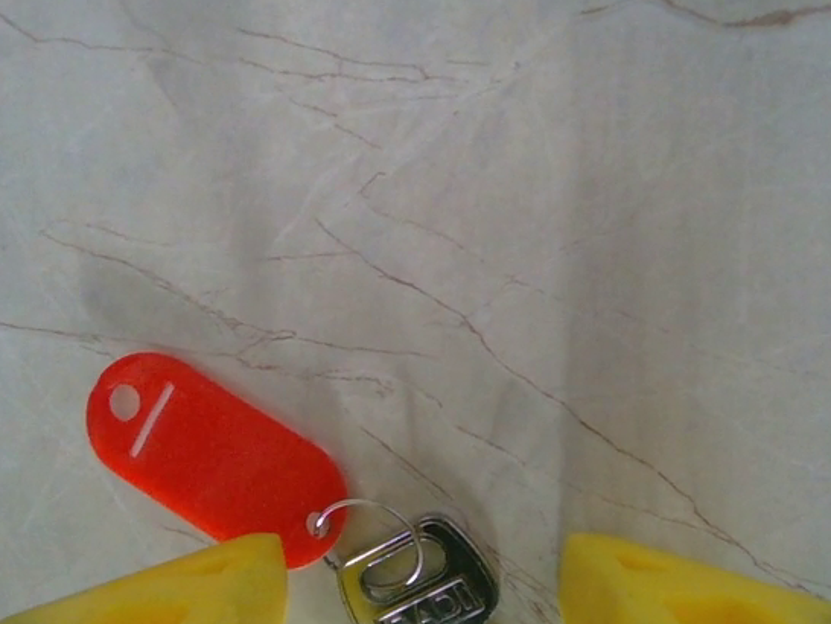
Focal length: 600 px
Which side should I shove the flat red plastic tag located at (207, 457) from, left or right, so it slides out of the frame across the more distant side edge? Return JSON.
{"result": "left"}

If the camera image is displayed rotated a half-turn, which side, right or left, would the key located at (419, 592) be on relative to the flat red plastic tag located at (207, 457)? Return JSON.
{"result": "left"}

